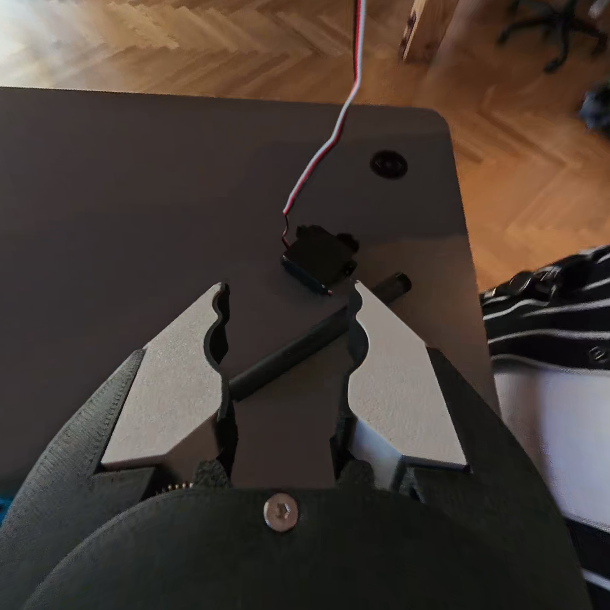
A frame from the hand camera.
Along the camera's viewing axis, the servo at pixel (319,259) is 220mm out.
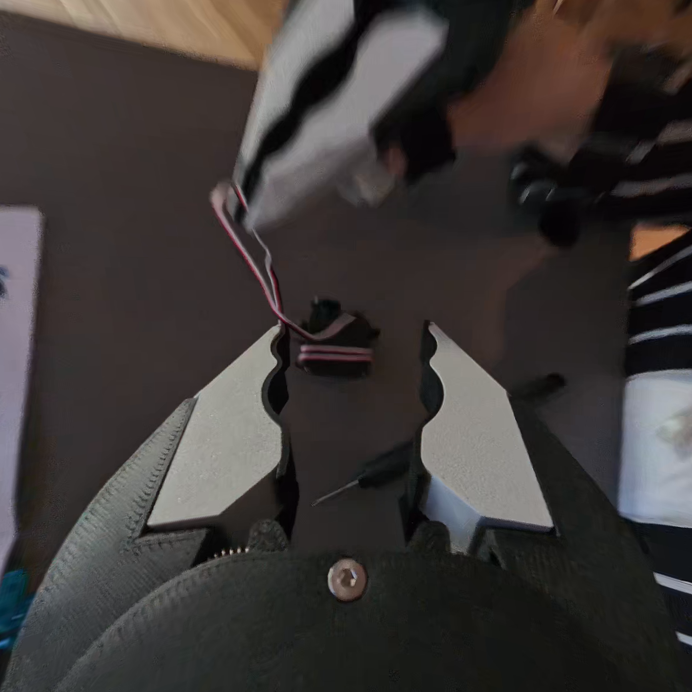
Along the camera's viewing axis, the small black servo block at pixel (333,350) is 160mm out.
